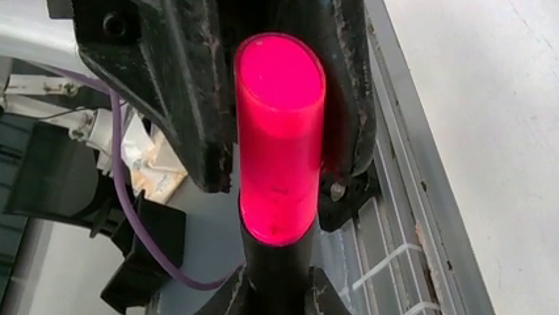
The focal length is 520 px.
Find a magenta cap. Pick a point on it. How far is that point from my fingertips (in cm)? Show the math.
Where the fingertips would meet: at (281, 277), depth ≈ 14.9 cm
Magenta cap: at (281, 80), depth ≈ 8.8 cm
Ahead = object depth - fingertip depth = 8.8 - 14.9 = -6.1 cm
Right of the fingertips ≈ 0.3 cm
Down from the fingertips ≈ -4.0 cm
Distance = sqrt(ahead^2 + right^2 + down^2) = sqrt((-6.1)^2 + 0.3^2 + (-4.0)^2) = 7.3 cm
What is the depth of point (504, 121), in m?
0.313
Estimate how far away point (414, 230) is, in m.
0.369
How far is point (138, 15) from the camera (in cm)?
13.2
